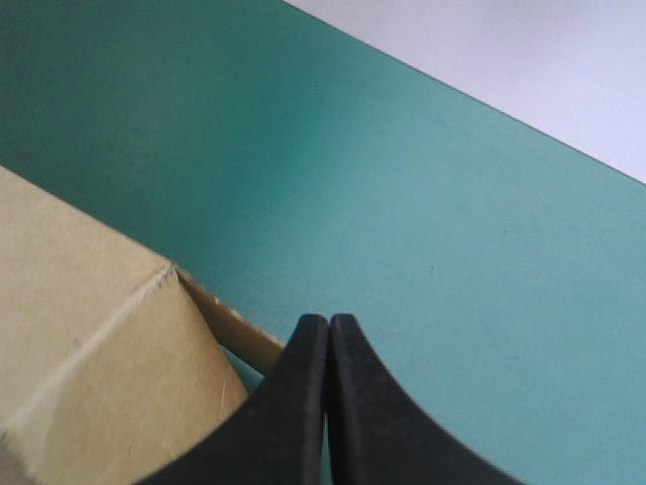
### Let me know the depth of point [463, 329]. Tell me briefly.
It's about 18.3 in away.

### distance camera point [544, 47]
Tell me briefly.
24.6 in from the camera.

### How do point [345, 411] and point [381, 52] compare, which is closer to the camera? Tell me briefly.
point [345, 411]

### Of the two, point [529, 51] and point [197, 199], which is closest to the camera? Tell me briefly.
Point [197, 199], I think.

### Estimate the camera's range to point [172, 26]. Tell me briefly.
23.4 in or so.

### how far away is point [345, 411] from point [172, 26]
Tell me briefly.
I get 23.7 in.

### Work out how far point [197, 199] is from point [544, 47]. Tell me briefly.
I get 18.2 in.

